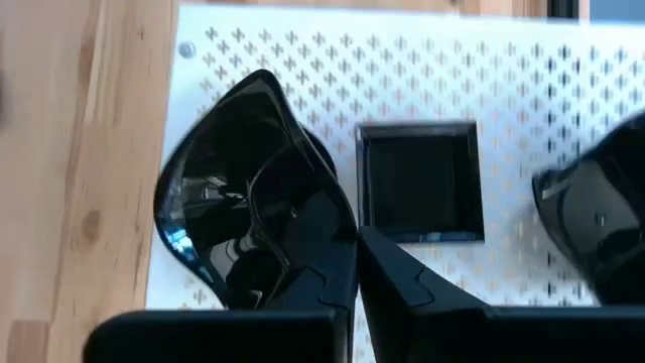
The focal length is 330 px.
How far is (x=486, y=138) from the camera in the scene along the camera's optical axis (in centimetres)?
18.7

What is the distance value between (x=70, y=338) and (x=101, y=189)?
6.05 inches

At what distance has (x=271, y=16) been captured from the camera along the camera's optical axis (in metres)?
0.196

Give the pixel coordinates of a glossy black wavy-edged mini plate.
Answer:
(237, 192)

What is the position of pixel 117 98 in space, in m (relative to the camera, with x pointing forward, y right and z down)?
(0.351, -0.229, -0.090)

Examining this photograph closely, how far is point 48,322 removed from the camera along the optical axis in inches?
13.01

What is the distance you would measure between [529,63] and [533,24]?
2.4cm

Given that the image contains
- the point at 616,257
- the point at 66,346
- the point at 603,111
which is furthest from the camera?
the point at 66,346

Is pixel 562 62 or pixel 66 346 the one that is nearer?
pixel 562 62

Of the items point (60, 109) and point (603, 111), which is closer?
point (603, 111)

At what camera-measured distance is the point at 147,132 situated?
0.347m

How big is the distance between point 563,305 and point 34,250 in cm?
46.5

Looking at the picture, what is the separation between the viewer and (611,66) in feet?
0.624

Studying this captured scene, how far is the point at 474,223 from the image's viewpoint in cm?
16.8

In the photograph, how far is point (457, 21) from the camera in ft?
0.637

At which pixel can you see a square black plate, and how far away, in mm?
(418, 182), 175 mm

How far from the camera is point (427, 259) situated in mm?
182

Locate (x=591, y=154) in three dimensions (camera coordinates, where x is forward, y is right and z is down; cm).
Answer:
(16.4, 13.3, -1.4)

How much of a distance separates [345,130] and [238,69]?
73 millimetres
